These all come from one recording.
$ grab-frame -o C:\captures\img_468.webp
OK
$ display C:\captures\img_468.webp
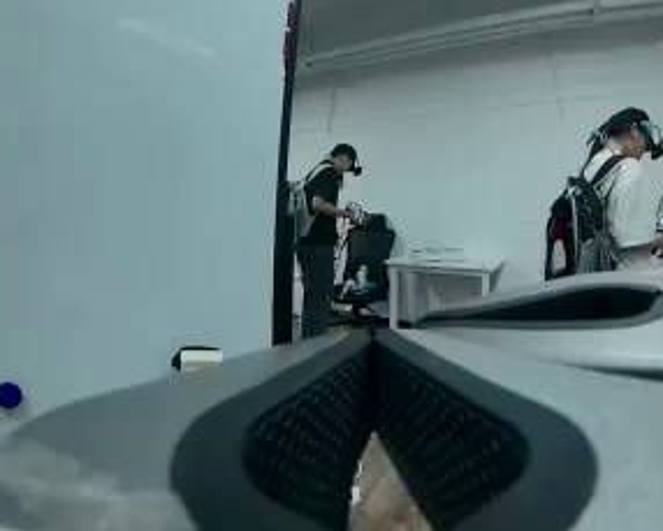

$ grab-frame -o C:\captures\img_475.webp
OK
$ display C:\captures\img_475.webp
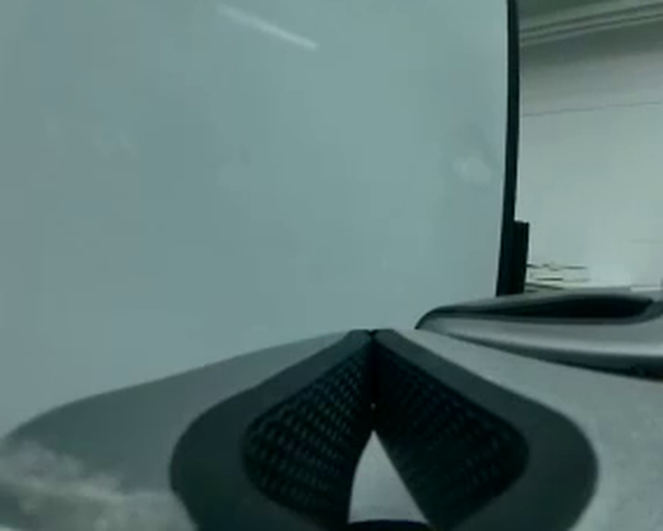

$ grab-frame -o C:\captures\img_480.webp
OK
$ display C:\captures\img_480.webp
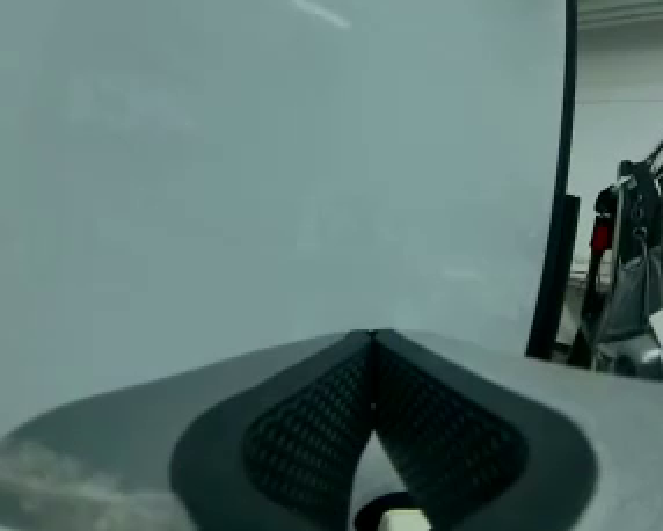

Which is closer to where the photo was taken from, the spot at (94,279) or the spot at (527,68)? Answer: spot at (94,279)
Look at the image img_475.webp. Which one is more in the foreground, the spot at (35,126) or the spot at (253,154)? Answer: spot at (35,126)
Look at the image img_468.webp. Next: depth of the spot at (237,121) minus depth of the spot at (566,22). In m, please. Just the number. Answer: -1.50
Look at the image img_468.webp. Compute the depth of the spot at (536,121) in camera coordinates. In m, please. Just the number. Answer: 2.43
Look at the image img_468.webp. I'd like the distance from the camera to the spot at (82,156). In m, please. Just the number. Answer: 0.36
